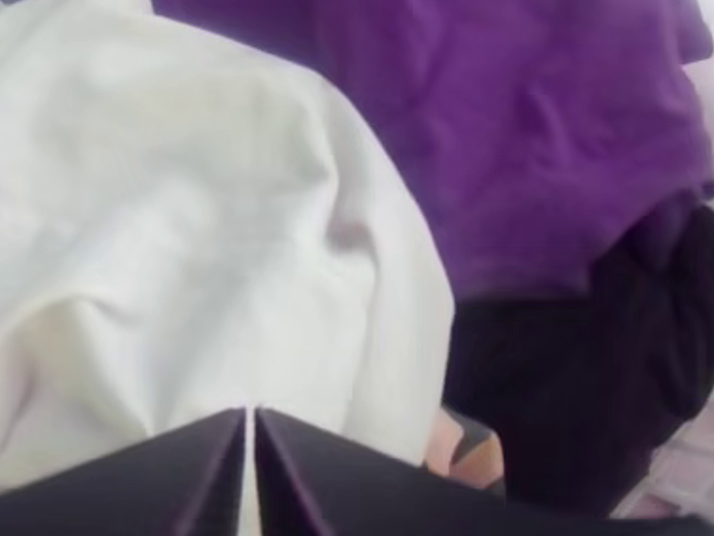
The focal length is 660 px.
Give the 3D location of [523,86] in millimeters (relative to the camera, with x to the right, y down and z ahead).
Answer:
(67, -70, 245)

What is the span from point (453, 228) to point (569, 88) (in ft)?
0.258

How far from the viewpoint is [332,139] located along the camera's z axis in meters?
0.210

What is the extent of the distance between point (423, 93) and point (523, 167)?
4.7cm

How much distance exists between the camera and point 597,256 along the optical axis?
25.1cm

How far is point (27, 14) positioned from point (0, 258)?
119 millimetres

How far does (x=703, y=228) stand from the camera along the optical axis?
271 millimetres

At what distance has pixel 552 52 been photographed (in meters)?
0.249

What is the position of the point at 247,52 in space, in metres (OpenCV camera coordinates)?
(-0.038, -0.078, 0.223)

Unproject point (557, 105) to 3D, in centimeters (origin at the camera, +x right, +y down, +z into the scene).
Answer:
(8.1, -6.3, 24.7)

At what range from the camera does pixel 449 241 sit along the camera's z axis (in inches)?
9.33

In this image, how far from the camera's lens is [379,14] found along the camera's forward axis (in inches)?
9.22

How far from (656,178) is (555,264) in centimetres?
6.1

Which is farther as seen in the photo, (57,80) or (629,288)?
(629,288)

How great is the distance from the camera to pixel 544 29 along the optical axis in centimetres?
25.0

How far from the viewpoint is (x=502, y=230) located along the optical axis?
0.241m

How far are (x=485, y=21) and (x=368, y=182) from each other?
3.72 inches

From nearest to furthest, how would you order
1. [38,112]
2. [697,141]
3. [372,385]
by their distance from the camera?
[372,385], [38,112], [697,141]

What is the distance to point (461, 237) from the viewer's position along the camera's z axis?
0.237 metres

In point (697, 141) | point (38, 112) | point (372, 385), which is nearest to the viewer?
point (372, 385)

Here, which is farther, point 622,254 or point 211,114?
point 622,254

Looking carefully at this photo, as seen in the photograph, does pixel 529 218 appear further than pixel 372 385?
Yes

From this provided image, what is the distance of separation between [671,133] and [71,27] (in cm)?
25.5
